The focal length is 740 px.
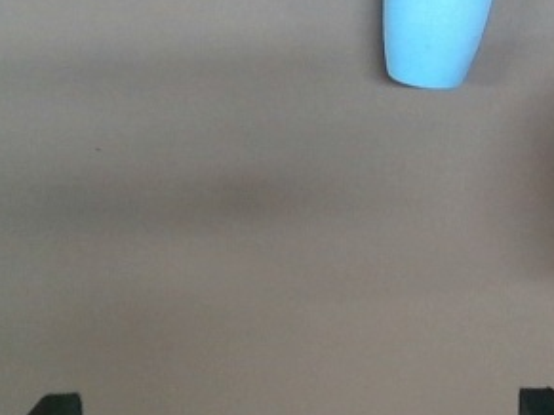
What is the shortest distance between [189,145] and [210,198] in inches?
1.76

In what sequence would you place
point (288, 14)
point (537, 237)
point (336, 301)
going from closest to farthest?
point (288, 14)
point (537, 237)
point (336, 301)

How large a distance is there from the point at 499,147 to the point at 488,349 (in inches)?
6.62

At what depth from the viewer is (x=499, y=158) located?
1.780 feet

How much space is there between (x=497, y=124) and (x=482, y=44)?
0.06 metres

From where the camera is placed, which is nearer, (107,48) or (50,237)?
(107,48)

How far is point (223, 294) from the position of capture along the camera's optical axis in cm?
60.4

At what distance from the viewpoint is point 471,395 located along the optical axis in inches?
23.99

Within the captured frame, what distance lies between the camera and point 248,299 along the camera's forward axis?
603 mm

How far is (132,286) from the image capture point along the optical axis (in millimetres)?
610

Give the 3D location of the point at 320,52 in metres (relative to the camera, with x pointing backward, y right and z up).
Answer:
(-0.532, 0.032, 0.114)

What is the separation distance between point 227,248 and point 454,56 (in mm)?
235

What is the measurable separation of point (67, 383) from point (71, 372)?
11 mm

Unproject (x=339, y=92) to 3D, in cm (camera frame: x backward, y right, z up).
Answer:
(-54.0, 4.7, 8.6)

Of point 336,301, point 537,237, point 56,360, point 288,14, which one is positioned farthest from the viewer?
point 56,360

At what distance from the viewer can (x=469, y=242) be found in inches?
22.31

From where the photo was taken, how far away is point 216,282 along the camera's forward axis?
1.971ft

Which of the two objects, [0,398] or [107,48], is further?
[0,398]

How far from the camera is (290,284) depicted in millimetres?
595

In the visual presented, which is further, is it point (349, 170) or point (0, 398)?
point (0, 398)

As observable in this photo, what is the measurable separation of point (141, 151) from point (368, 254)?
0.19 meters

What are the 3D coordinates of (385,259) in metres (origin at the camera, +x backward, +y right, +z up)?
(-0.579, 0.086, -0.040)

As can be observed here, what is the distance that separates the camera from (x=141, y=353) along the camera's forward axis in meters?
0.63
